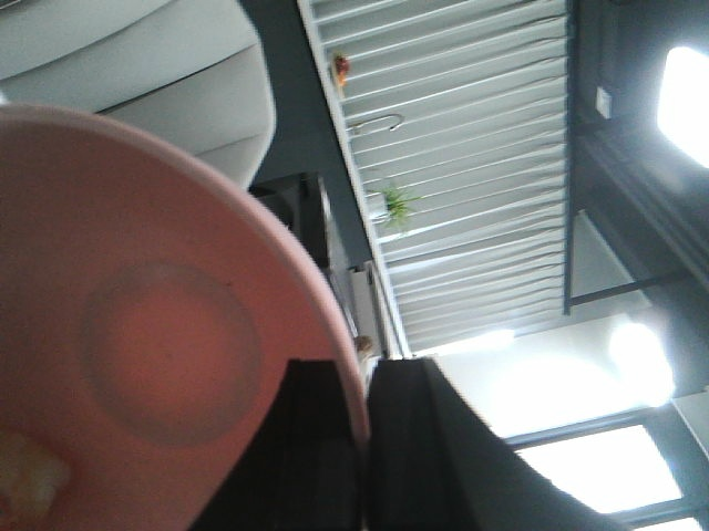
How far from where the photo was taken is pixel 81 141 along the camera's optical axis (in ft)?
0.40

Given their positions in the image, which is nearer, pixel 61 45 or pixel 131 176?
pixel 131 176

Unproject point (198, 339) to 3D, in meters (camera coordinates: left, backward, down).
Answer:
(0.046, -0.163, 0.026)

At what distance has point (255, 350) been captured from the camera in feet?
0.53

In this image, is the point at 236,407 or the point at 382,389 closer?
the point at 382,389

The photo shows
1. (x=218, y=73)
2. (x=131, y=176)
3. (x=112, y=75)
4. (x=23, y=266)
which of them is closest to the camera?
(x=131, y=176)

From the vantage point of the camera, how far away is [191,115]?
1.00 m

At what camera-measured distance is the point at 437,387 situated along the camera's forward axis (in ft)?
0.34

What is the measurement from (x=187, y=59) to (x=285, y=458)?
0.98 meters

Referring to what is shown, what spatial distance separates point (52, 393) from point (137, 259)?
52 mm

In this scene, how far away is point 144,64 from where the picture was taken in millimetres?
922

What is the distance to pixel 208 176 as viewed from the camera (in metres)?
0.11

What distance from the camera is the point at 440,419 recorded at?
0.301ft

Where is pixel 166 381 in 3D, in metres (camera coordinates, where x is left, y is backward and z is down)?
(0.056, -0.167, 0.039)

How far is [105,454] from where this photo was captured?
17.0 cm

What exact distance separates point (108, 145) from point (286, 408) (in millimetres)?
72

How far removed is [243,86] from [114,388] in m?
0.93

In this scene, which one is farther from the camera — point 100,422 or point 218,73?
point 218,73

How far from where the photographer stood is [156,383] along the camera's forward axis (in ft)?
0.55

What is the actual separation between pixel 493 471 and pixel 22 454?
0.15 metres

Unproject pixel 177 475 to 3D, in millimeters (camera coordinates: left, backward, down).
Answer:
(52, -165, 67)

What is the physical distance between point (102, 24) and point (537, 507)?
0.94 metres

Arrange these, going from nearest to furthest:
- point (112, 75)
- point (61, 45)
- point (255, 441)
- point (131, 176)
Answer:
point (255, 441)
point (131, 176)
point (61, 45)
point (112, 75)
